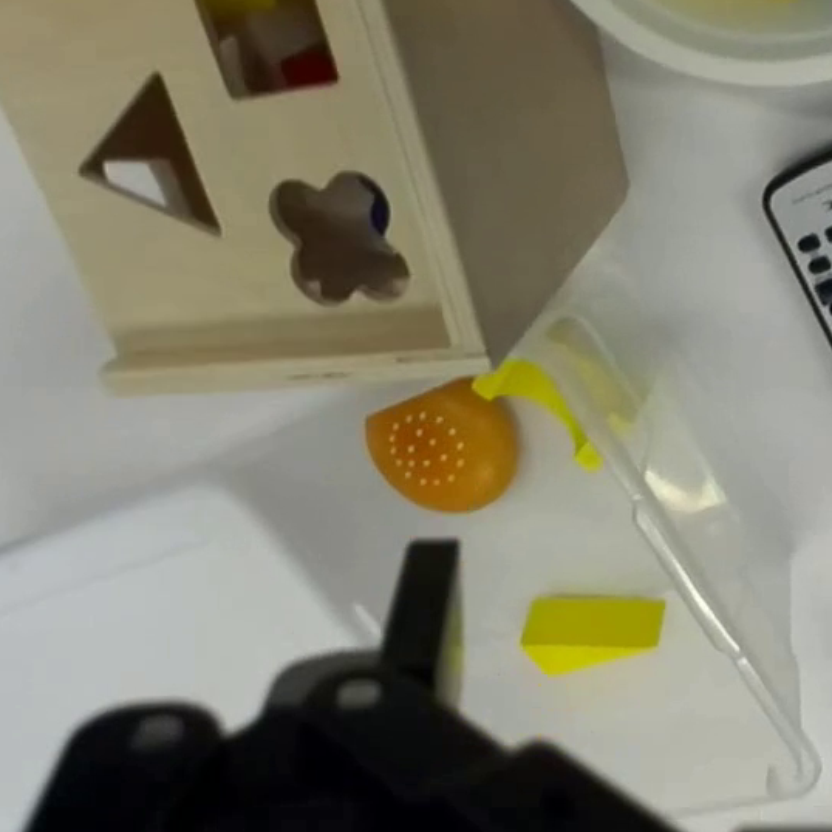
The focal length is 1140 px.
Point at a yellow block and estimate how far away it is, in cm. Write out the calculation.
Location: (594, 631)
Endpoints: (521, 636), (661, 636)
Size in the image = 661 - 521 = 140 px
Physical size ≈ 6.7 cm
Depth = focal length · physical size / size in the image = 1140 · 6.7 / 140 = 54.6 cm
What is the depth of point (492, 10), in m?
0.321
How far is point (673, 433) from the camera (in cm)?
47.8
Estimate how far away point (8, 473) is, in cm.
63.5
